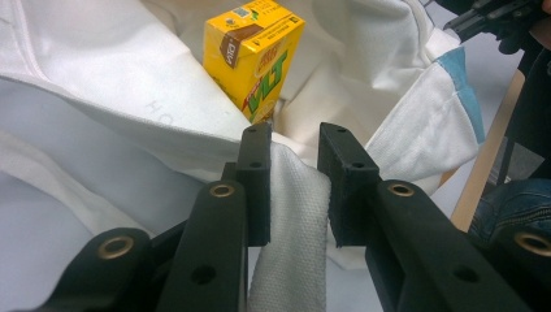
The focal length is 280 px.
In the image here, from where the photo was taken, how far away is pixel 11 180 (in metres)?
0.20

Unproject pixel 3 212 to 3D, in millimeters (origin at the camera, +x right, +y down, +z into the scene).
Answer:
(-180, 37, 186)

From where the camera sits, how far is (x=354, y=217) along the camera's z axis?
0.08 meters

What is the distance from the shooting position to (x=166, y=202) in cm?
21.6

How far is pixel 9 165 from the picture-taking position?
20.3cm

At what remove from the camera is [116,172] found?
0.22 metres

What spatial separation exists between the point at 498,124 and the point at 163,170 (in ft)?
1.45

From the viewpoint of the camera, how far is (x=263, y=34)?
182 millimetres

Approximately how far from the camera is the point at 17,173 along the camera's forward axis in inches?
7.90

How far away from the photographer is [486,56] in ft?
1.64

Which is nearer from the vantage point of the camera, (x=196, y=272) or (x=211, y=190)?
(x=196, y=272)

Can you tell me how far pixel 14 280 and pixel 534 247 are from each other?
244 millimetres

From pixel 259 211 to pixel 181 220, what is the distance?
0.15m

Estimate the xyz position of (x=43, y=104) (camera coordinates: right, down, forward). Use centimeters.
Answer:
(-19.7, -4.4, 23.7)

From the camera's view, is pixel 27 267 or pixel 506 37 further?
pixel 506 37

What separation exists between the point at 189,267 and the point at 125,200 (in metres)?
0.18

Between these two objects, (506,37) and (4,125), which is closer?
(4,125)
